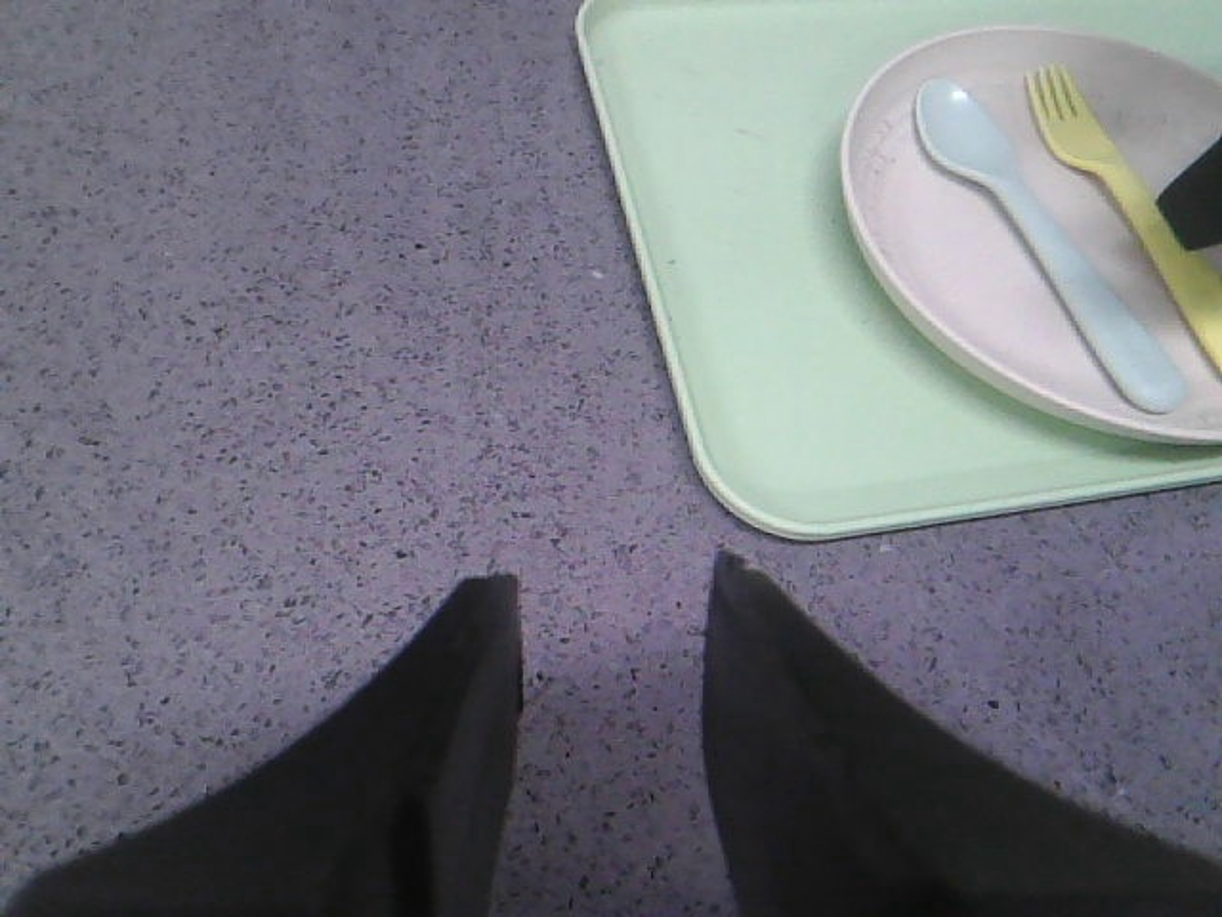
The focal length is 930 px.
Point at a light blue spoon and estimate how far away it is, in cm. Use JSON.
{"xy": [965, 142], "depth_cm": 37.0}
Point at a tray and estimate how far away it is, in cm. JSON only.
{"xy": [829, 421], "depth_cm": 30.7}
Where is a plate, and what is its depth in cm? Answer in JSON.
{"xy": [940, 243], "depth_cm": 35.1}
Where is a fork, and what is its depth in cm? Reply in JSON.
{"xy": [1072, 128], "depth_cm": 38.9}
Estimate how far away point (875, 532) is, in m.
0.29
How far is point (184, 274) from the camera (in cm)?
31.6
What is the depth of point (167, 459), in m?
0.28
